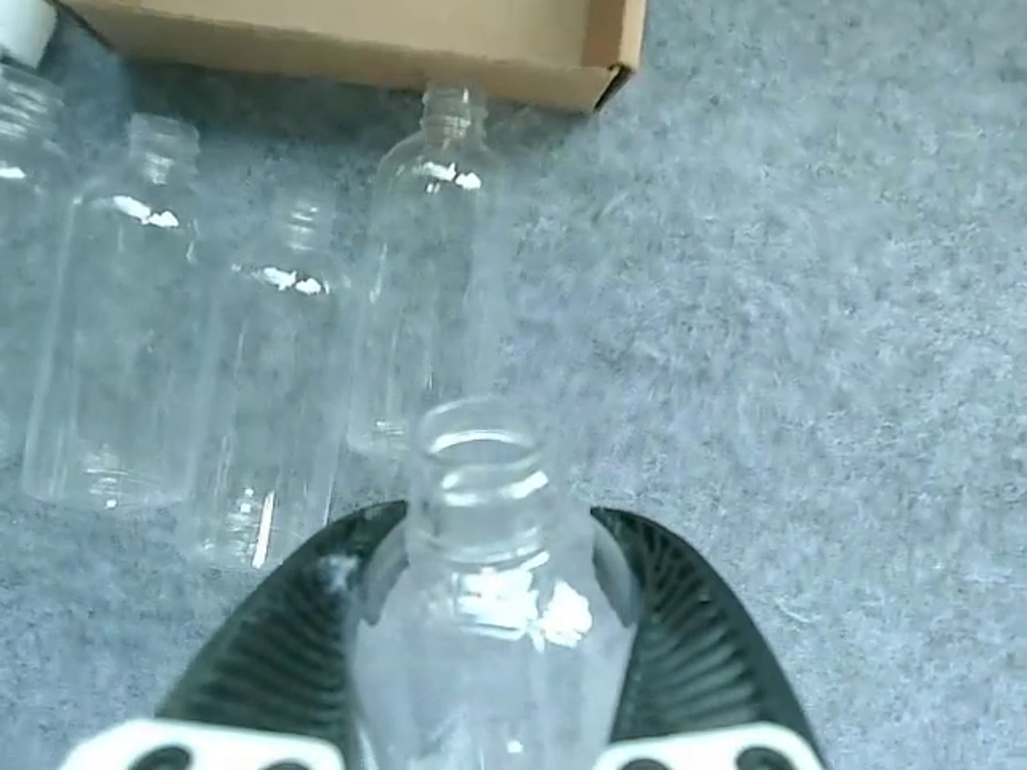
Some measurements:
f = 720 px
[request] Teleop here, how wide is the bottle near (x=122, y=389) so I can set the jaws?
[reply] Around 1.8 inches, I'd say.
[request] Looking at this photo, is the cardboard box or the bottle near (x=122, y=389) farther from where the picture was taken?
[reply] The farther one is the bottle.
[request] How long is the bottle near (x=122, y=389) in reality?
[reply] Roughly 4.9 inches.
